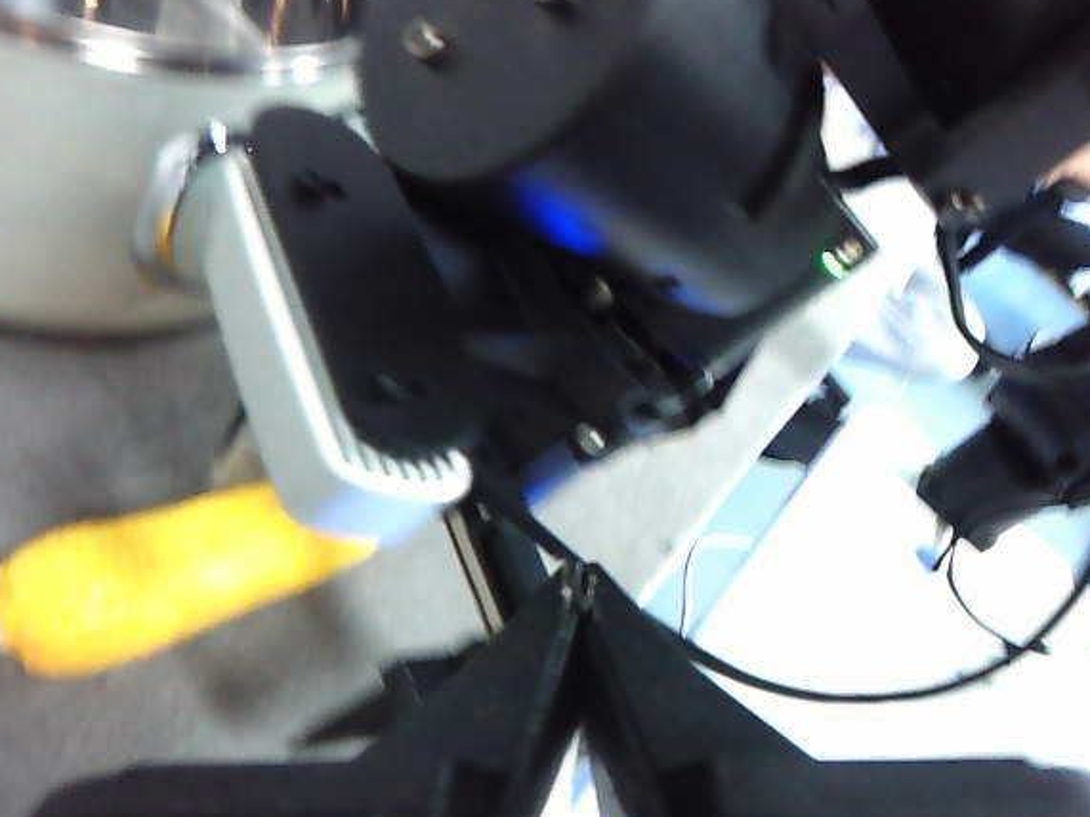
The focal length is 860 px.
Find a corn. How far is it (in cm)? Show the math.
Pixel: (147, 577)
Endpoints: (156, 508), (192, 635)
Size in pixels = √((192 - 156)² + (635 - 508)²) = 132 px
Actual size ≈ 4.2 cm
Depth = focal length × actual size / size in pixels = 860 × 4.2 / 132 = 27.4 cm
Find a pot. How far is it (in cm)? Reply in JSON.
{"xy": [69, 170], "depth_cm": 25.7}
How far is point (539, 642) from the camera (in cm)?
10.3
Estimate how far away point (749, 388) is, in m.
0.523
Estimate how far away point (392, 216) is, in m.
0.159
